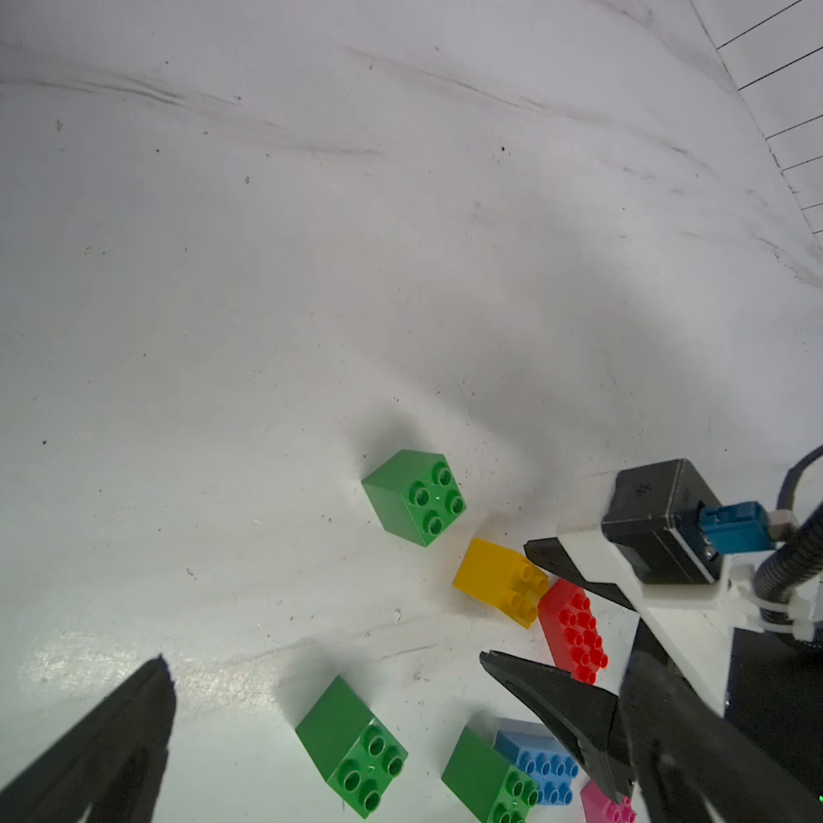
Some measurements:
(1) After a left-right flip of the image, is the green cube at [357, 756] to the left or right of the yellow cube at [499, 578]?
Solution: right
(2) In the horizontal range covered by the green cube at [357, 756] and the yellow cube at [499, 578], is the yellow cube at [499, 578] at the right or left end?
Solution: right
